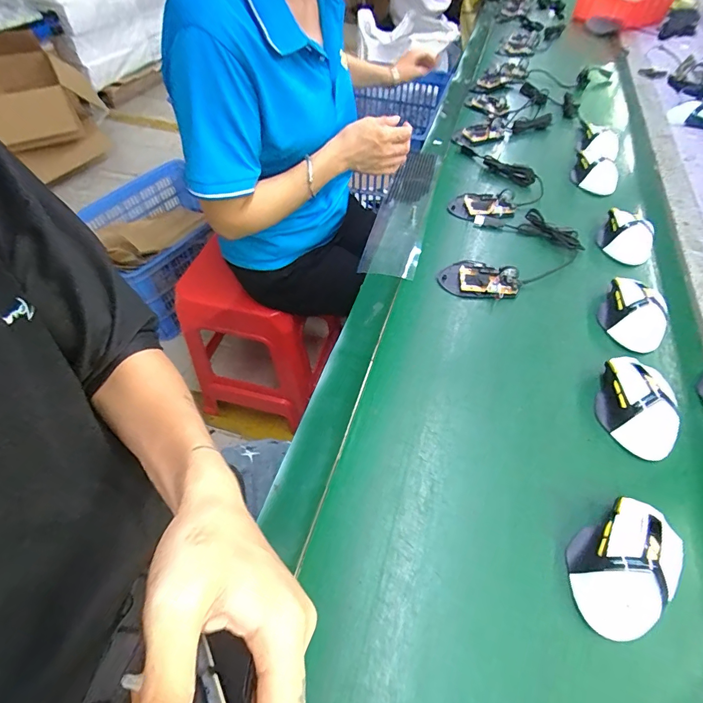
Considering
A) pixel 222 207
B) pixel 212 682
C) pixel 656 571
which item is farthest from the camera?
pixel 222 207

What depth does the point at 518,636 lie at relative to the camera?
0.307 meters

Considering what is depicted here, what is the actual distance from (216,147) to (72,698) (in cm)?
57.4

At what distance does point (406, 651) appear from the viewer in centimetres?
30.3

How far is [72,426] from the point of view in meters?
0.267

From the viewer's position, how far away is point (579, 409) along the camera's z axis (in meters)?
0.439

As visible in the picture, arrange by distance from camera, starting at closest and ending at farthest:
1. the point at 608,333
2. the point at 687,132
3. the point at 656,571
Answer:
the point at 656,571 → the point at 608,333 → the point at 687,132

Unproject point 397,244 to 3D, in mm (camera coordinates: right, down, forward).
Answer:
(71, -162, 606)

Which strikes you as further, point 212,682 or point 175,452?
point 175,452

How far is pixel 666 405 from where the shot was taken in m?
0.391

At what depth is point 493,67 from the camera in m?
1.074

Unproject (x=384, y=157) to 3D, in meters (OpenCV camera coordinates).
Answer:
(0.054, -0.308, 0.637)

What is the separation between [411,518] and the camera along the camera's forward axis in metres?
0.364

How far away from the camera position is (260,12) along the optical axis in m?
0.496

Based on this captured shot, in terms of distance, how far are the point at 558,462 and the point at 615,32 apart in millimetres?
1376

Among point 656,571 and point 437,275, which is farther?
point 437,275

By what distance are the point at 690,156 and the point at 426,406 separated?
0.817 metres

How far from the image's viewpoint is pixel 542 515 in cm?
36.4

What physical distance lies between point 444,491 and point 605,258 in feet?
1.509

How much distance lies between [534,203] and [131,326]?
627 millimetres

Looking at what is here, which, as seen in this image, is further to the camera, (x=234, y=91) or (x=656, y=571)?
(x=234, y=91)

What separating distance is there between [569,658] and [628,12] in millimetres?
1587

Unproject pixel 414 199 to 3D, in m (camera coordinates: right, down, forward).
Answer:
(0.111, -0.263, 0.692)
